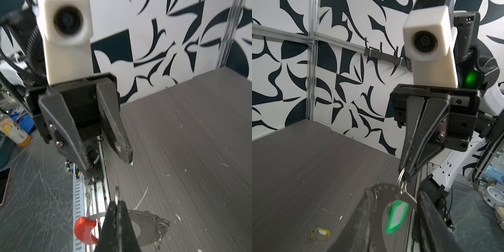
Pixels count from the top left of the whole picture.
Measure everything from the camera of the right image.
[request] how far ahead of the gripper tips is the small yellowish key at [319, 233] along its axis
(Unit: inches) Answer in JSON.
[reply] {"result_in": 6.0}
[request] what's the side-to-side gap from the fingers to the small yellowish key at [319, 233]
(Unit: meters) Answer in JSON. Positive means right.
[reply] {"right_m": -0.200}
